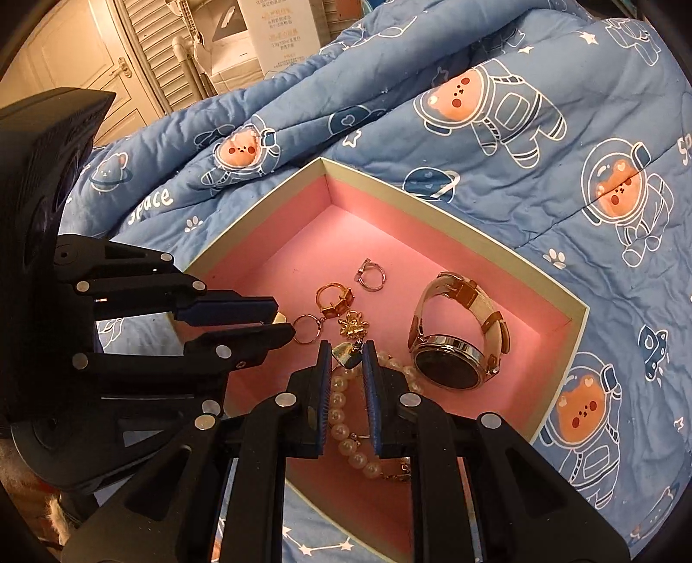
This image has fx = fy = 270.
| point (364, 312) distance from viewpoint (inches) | 6.4 |
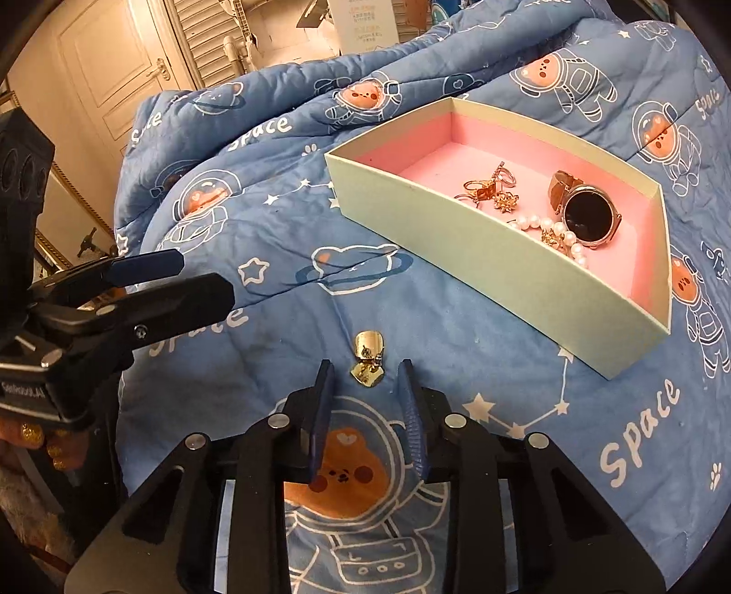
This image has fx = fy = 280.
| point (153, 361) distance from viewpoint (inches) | 5.3 |
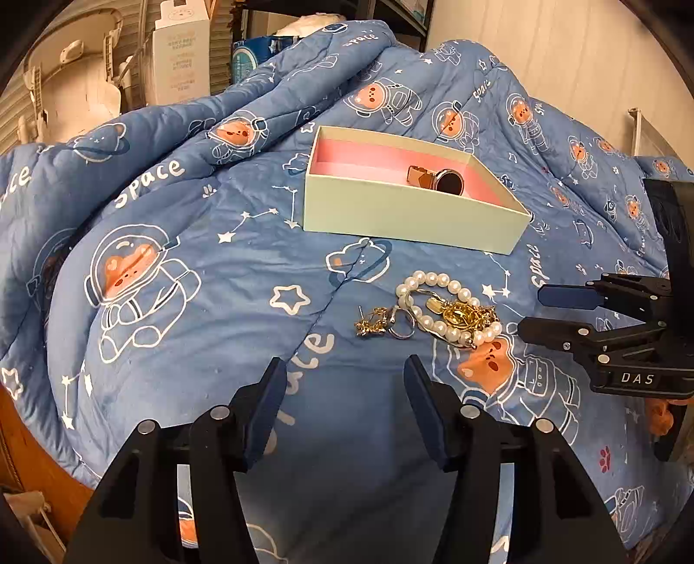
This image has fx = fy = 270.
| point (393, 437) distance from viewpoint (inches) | 4.2 |
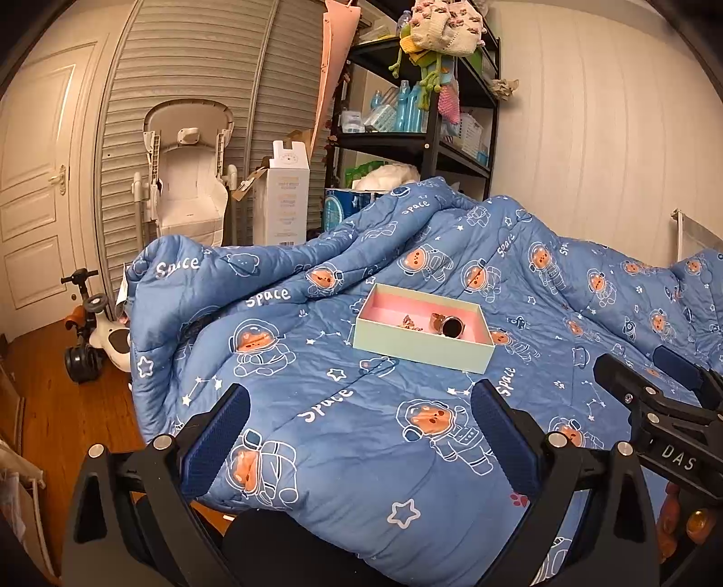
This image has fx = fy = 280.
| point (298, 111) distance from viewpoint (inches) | 57.4 |
